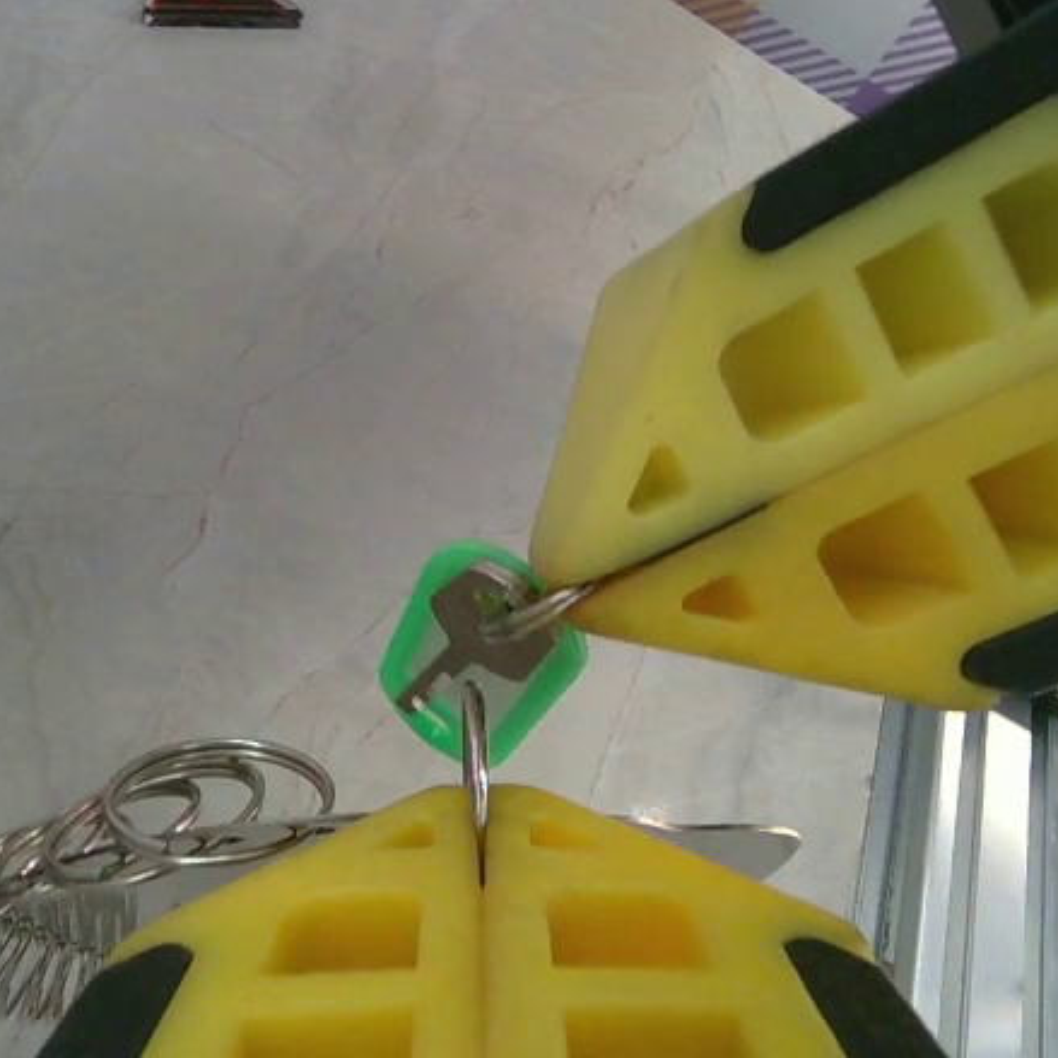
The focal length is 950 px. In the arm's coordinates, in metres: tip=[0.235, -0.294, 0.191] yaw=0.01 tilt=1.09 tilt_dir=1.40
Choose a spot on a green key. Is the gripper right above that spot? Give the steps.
Green key: at (488, 654)
Going straight down, the gripper lands at: (244, 1011)
Error right in the picture ≈ -0.002 m
Error up in the picture ≈ 0.016 m
Picture right, in the arm's axes = (cos(yaw), sin(yaw)) = (cos(0.01), sin(0.01)) = (1.000, 0.010)
Picture up, in the arm's axes = (-sin(yaw), cos(yaw)) = (-0.010, 1.000)
Move = error right × picture right + error up × picture up = -0.002 × (1.000, 0.010) + 0.016 × (-0.010, 1.000) = (-0.002, 0.016) m
Target = tip + move = (0.235, -0.294) + (-0.002, 0.016) = (0.233, -0.278) m
Distance to move = √((-0.002)² + 0.016²) = 0.016 m
Lined up (within 0.02 m)? 0.016 < 0.02, so yes
